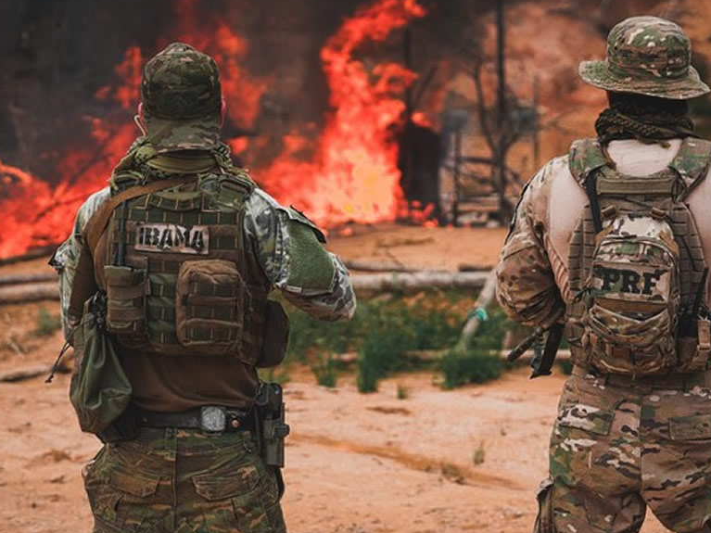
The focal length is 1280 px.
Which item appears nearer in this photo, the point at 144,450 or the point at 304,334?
the point at 144,450

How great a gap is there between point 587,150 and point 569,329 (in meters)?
0.51

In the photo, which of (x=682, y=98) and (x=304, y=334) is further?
(x=304, y=334)

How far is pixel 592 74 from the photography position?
3.68m

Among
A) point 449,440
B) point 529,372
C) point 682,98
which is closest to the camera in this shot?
point 682,98

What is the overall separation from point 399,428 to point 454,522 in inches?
74.7

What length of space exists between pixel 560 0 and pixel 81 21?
1066 cm

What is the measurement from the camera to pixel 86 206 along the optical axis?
11.8 feet

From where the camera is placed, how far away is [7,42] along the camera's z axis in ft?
52.0

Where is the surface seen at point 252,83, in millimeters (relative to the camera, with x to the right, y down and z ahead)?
(-1355, -2408, 16987)

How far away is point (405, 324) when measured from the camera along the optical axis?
1008 cm

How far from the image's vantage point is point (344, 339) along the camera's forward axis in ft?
33.0

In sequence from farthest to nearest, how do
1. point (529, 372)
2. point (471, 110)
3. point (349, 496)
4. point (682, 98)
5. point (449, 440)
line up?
point (471, 110), point (529, 372), point (449, 440), point (349, 496), point (682, 98)

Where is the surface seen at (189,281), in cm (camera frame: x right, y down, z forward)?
(-44, 4, 343)

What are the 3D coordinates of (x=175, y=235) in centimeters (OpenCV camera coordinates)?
(-48, -8, 348)

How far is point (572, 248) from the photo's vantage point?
3.53 m

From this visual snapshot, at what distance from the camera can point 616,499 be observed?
3.51 meters

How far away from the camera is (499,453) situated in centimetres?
720

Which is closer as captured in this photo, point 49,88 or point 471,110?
point 49,88

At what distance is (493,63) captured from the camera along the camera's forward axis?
69.7 ft

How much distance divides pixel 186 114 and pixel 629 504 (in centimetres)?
162

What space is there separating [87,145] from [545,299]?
12.3 m

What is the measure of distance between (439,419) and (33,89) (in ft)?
31.2
